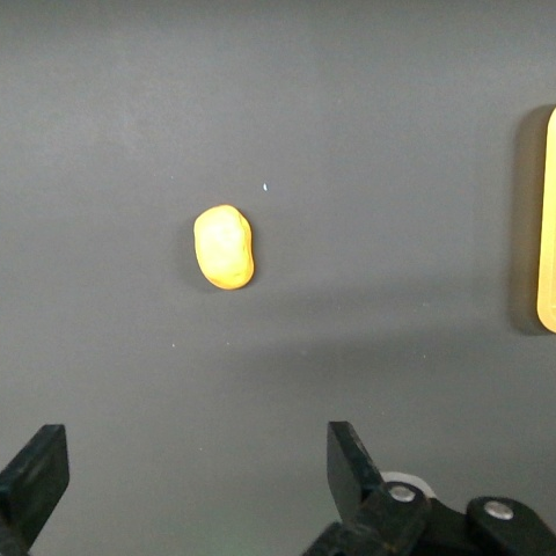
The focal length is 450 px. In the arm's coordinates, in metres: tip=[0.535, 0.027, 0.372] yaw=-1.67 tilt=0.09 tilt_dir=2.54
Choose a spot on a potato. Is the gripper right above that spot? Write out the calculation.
Potato: at (224, 247)
Spot straight below the gripper: (231, 287)
Offset right in the image ≈ -0.006 m
Offset up in the image ≈ 0.048 m
Image right, in the arm's axes = (cos(yaw), sin(yaw)) = (cos(-1.67), sin(-1.67)) = (-0.099, -0.995)
Image up, in the arm's axes = (-sin(yaw), cos(yaw)) = (0.995, -0.099)
Move = offset right * image right + offset up * image up = -0.006 * (-0.099, -0.995) + 0.048 * (0.995, -0.099) = (0.048, 0.001) m
Target = tip + move = (0.535, 0.027) + (0.048, 0.001) = (0.583, 0.028) m
Distance to move = sqrt(0.048^2 + 0.001^2) = 0.048 m
Lined up (within 0.02 m)? 0.048 >= 0.02, so no
